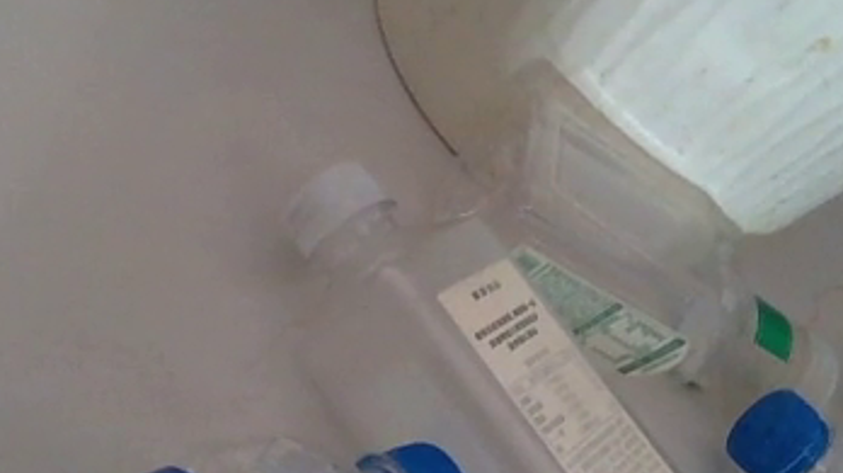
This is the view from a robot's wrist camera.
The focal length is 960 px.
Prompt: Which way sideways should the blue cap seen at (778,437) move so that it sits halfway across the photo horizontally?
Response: Left.

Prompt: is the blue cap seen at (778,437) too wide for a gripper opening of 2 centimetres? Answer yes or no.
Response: Yes.

